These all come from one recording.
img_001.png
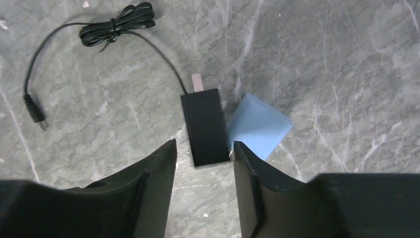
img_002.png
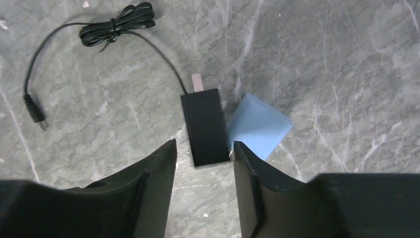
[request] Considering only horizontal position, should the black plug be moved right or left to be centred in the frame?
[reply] right
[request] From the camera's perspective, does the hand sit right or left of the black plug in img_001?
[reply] right
